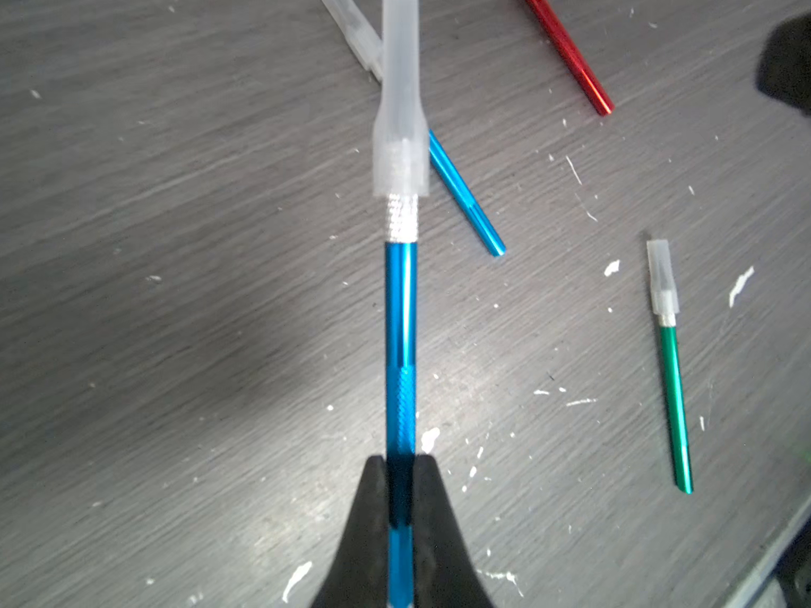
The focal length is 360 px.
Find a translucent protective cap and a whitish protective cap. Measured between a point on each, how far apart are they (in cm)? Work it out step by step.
Translucent protective cap: pixel (662, 281), depth ≈ 20.2 cm
Whitish protective cap: pixel (361, 36), depth ≈ 15.4 cm
Gap in the image plane ≈ 19.4 cm
Depth gap = 20.2 - 15.4 = 4.8 cm
Total distance = sqrt(gap in the image plane^2 + depth gap^2) = sqrt(19.4^2 + 4.8^2) = 20.0 cm
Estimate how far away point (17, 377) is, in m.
0.118
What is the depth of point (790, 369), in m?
0.249
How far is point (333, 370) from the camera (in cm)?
15.1
